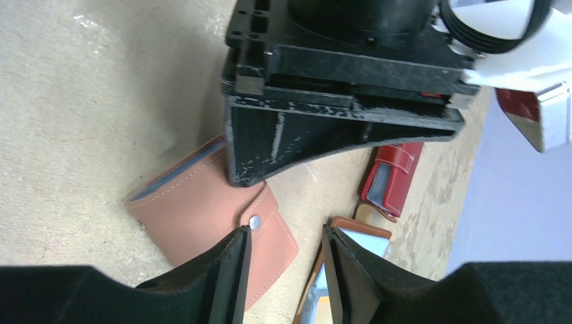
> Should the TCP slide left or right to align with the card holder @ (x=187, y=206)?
left
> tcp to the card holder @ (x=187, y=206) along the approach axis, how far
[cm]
1.4 cm
